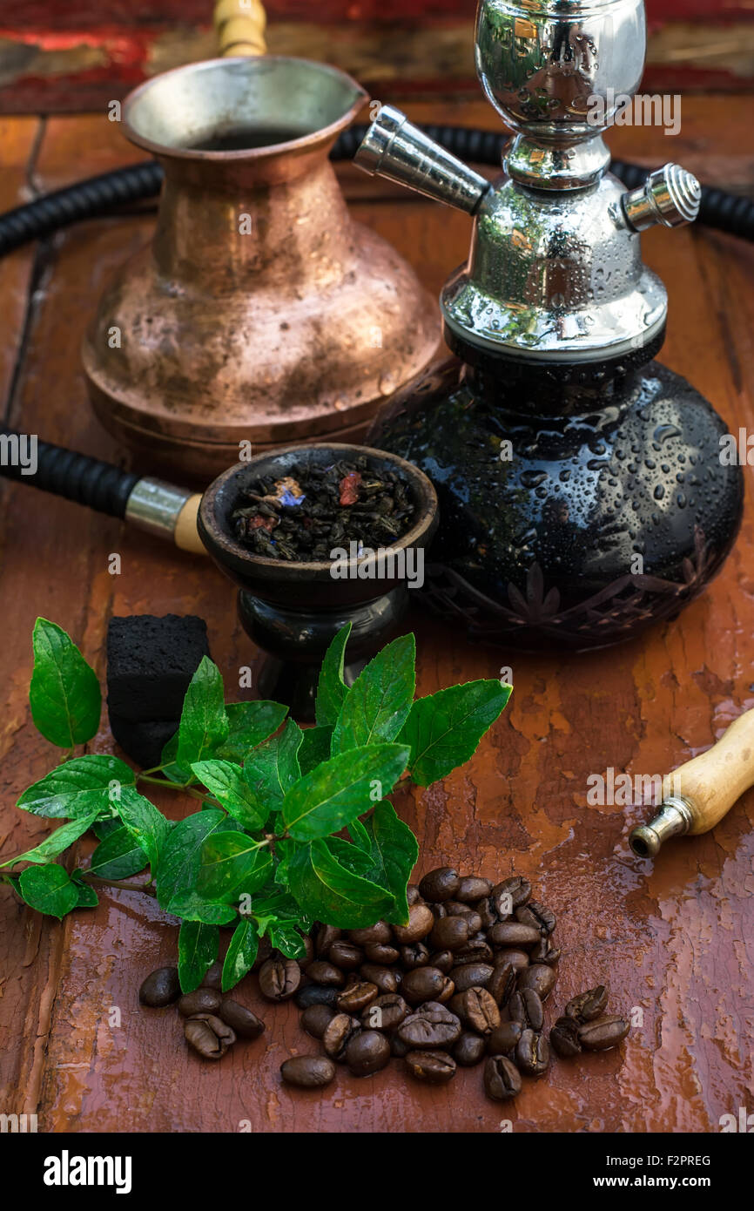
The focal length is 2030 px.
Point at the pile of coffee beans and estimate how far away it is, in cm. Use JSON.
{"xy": [440, 991], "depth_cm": 49.3}
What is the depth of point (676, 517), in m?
0.56
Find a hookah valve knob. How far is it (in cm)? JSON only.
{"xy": [663, 199], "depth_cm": 53.5}
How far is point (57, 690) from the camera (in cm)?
52.7
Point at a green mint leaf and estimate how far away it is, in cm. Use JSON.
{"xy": [341, 789], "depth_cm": 46.7}
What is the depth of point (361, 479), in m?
0.55
